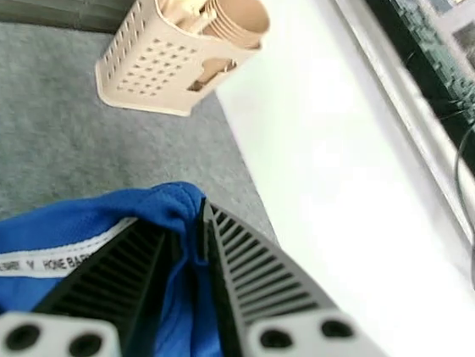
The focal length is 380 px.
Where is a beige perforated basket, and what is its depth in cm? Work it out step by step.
Location: (148, 70)
Opposite edges: (121, 27), (205, 95)
Apparent size = √((205 - 121)² + (95 - 27)²) = 108 px
True size ≈ 13.6 cm
Depth = focal length · true size / apparent size = 380 · 13.6 / 108 = 47.9 cm
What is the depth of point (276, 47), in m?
0.552
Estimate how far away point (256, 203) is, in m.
0.559
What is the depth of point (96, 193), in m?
0.416
